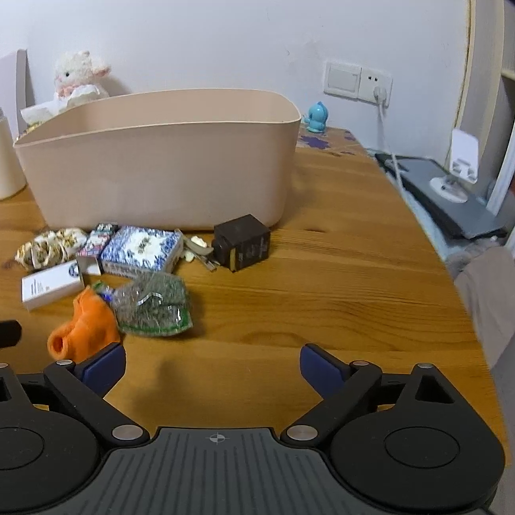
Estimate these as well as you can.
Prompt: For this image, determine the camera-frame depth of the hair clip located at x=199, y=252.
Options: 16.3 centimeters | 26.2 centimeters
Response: 26.2 centimeters

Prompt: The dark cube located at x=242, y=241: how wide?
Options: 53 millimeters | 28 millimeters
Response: 53 millimeters

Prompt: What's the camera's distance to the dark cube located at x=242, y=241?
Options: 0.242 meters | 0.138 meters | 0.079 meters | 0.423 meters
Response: 0.242 meters

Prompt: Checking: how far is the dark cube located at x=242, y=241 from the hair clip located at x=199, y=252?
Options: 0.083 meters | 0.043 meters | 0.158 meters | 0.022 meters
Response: 0.043 meters

